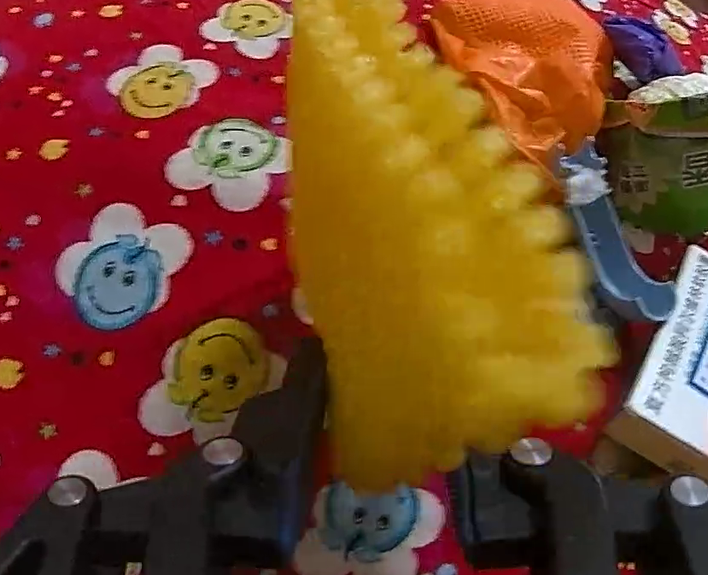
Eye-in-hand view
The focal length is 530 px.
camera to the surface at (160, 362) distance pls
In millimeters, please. 139 mm
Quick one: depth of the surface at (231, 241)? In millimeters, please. 157 mm
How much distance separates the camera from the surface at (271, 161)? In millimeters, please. 169 mm
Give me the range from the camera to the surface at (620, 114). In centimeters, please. 18.1 cm
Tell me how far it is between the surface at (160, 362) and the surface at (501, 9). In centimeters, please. 20.1 cm
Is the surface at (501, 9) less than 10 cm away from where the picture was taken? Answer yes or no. No
